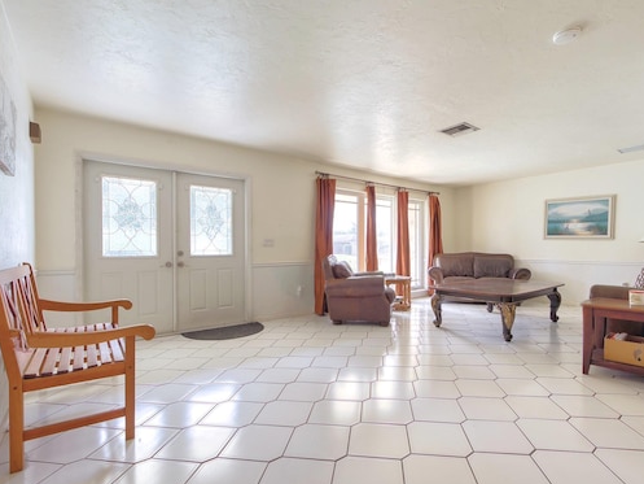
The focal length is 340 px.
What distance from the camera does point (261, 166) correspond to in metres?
4.44

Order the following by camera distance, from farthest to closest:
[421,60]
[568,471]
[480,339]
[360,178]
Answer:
1. [360,178]
2. [480,339]
3. [421,60]
4. [568,471]

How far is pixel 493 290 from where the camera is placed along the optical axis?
12.3ft

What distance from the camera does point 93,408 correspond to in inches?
82.4

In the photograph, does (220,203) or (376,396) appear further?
(220,203)

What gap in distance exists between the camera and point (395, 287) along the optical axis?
18.3ft

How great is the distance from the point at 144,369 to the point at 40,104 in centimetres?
248

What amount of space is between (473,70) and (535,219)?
4.47m

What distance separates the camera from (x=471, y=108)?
9.93ft

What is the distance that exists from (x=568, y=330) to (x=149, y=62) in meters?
4.81

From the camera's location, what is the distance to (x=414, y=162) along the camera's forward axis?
16.2 ft

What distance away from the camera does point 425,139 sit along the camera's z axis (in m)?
3.89

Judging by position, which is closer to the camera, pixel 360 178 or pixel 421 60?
pixel 421 60

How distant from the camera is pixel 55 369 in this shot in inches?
63.5

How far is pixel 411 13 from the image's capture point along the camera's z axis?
1.83m

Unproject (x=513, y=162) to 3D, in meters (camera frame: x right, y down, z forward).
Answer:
(2.84, -1.16, 4.93)

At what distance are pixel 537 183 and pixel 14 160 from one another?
22.2 ft

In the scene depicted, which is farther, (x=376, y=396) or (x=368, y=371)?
(x=368, y=371)

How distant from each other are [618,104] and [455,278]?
314 cm

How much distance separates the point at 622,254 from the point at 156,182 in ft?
21.3

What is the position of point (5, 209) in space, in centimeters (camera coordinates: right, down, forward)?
(-178, -18, 196)

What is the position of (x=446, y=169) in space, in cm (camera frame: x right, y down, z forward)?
(198, -114, 531)

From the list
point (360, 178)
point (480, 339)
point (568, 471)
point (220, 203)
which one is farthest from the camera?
point (360, 178)
